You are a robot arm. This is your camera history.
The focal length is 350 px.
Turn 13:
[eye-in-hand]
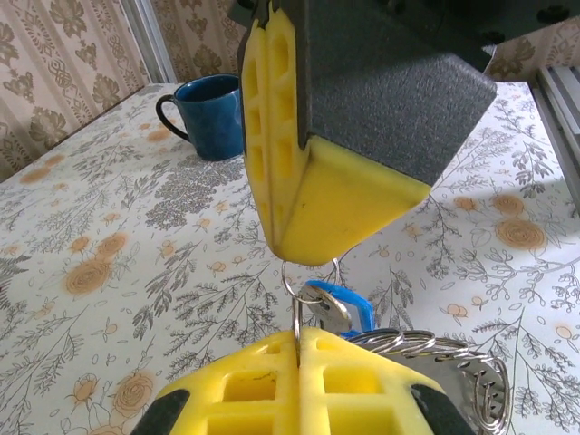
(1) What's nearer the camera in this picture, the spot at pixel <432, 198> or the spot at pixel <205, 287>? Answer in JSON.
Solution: {"estimate": "spot at pixel <205, 287>"}
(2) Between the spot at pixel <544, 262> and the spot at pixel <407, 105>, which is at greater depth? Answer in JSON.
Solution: {"estimate": "spot at pixel <544, 262>"}
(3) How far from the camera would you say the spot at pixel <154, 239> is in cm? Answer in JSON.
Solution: {"estimate_cm": 36.5}
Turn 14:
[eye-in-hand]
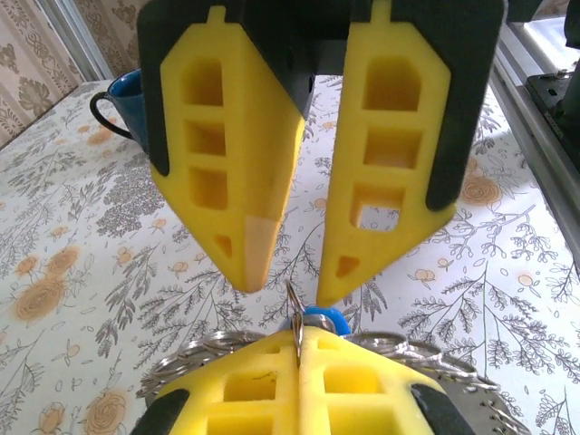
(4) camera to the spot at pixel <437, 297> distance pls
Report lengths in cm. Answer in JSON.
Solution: {"estimate_cm": 24.9}
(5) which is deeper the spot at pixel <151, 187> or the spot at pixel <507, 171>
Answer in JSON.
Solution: {"estimate": "spot at pixel <151, 187>"}
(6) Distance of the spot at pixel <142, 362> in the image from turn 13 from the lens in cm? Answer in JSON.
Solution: {"estimate_cm": 26.1}
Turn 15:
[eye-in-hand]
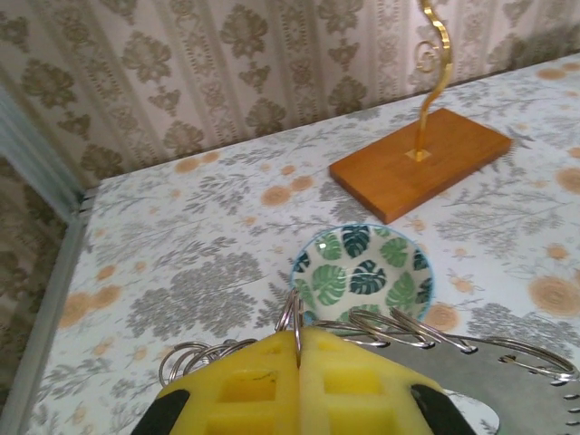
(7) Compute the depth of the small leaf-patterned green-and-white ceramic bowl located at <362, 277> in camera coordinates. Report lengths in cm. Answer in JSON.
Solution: {"estimate_cm": 35.9}
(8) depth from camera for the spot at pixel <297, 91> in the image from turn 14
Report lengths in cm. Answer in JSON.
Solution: {"estimate_cm": 11.1}
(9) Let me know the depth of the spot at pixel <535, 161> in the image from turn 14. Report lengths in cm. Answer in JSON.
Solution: {"estimate_cm": 32.6}
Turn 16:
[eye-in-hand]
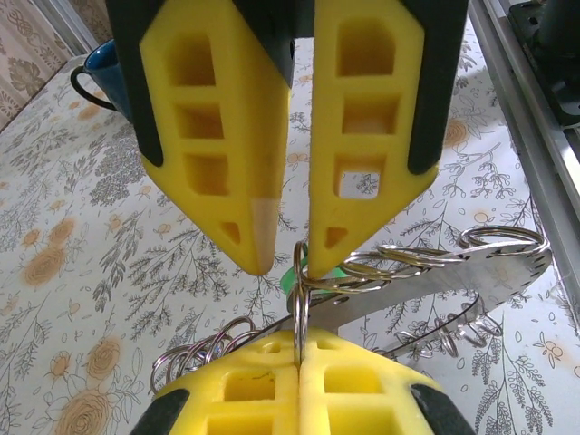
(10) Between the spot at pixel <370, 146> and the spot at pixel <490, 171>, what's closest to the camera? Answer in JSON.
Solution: {"estimate": "spot at pixel <370, 146>"}
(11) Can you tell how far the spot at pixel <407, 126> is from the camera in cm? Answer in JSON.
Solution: {"estimate_cm": 6.6}
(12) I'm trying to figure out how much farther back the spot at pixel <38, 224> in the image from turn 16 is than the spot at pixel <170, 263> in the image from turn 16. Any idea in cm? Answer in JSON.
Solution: {"estimate_cm": 8.5}
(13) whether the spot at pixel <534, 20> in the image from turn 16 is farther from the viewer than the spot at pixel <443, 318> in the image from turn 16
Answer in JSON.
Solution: {"estimate": true}
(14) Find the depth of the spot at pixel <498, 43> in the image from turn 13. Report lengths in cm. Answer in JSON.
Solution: {"estimate_cm": 9.6}
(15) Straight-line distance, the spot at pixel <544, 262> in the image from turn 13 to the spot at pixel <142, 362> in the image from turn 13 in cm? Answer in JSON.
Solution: {"estimate_cm": 32.4}
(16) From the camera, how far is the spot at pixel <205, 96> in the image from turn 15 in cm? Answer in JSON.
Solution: {"estimate_cm": 54.5}
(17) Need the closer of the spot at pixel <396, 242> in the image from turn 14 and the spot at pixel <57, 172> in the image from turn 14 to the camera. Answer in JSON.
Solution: {"estimate": "spot at pixel <396, 242> in the image from turn 14"}
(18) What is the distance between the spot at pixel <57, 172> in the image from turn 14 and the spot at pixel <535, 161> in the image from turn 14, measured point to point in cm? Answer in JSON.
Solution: {"estimate_cm": 55.5}
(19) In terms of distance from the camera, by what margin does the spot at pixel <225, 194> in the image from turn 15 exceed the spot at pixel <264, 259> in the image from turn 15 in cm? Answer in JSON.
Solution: {"estimate_cm": 9.6}
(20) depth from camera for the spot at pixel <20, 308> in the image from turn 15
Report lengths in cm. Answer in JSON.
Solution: {"estimate_cm": 45.4}
